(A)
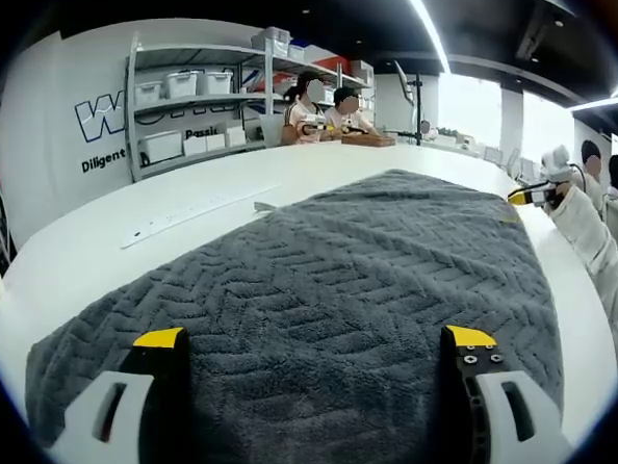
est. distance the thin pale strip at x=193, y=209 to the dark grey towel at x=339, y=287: 0.263 m.
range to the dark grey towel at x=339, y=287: 0.144 m.
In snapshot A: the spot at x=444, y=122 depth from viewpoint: 4.324 m.
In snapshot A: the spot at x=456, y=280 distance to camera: 0.139 m.
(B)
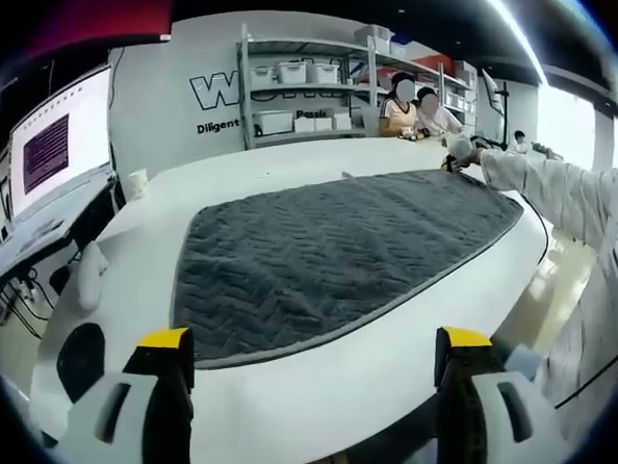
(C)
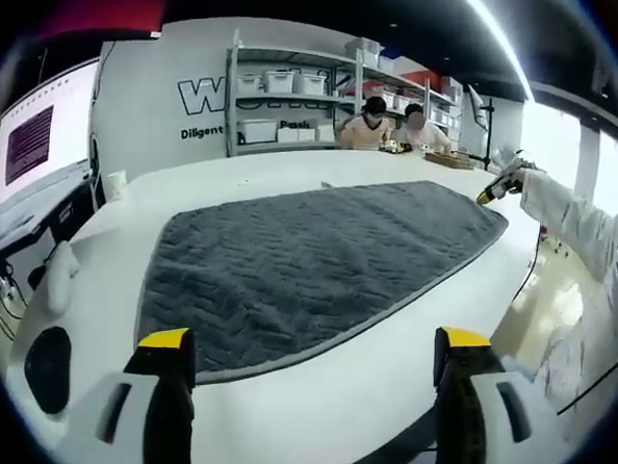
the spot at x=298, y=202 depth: 0.405 m.
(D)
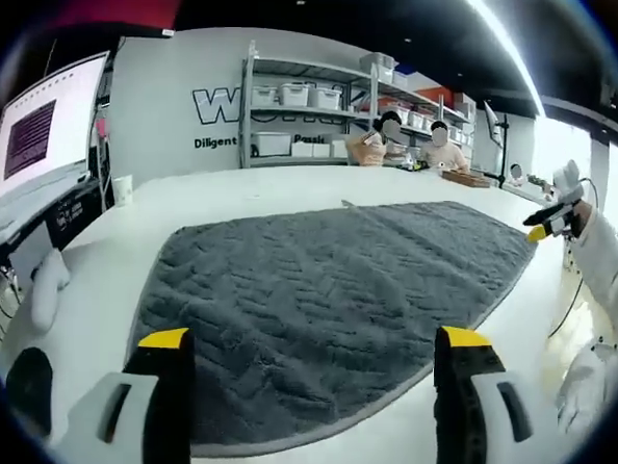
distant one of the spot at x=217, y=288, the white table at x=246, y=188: The white table at x=246, y=188.
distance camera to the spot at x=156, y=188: 0.683 m.
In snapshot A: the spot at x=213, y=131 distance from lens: 2.384 m.
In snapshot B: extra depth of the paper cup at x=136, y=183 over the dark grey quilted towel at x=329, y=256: 0.288 m.
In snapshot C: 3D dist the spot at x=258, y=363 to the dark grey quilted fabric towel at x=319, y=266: 0.124 m.
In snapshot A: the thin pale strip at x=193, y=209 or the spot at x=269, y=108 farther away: The spot at x=269, y=108.
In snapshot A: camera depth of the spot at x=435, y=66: 3.658 m.
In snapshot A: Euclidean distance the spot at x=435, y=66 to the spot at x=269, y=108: 4.841 m.
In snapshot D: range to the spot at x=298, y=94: 1.950 m.
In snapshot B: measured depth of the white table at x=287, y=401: 0.113 m.
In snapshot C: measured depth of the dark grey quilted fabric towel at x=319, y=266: 0.232 m.
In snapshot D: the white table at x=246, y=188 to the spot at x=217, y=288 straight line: 0.467 m.
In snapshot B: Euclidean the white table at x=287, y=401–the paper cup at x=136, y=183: 0.733 m.
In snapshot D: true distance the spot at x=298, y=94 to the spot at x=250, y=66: 0.589 m.
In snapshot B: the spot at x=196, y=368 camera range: 0.131 m.
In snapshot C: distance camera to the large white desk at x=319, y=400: 0.108 m.
